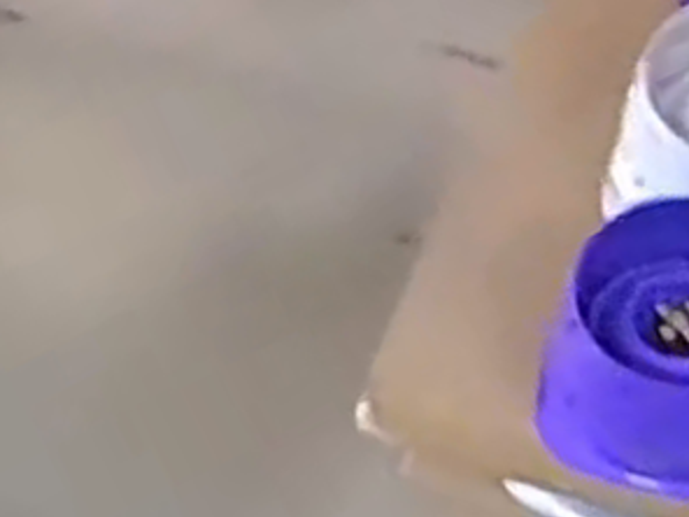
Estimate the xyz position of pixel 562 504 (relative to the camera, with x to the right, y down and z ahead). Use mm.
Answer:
(121, 137, 966)

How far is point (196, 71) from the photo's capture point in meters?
1.78

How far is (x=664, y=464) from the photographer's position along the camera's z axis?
91.0 centimetres

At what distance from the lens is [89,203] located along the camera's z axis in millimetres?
1761

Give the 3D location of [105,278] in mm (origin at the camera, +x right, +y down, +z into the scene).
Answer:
(-236, 19, 1737)

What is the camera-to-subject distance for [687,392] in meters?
0.89

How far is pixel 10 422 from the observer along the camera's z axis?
5.480ft

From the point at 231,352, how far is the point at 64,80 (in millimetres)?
338

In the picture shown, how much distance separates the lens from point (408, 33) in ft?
5.88

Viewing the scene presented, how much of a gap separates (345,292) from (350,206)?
0.09 metres

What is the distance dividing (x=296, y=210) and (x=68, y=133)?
0.25 m

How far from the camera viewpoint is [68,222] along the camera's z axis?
175.4 cm

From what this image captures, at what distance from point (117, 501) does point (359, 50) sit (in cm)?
51.9

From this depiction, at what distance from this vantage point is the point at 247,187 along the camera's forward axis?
175.7 centimetres

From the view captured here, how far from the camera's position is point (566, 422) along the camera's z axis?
36.50 inches

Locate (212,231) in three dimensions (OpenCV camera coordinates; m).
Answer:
(-0.131, -0.027, 1.748)
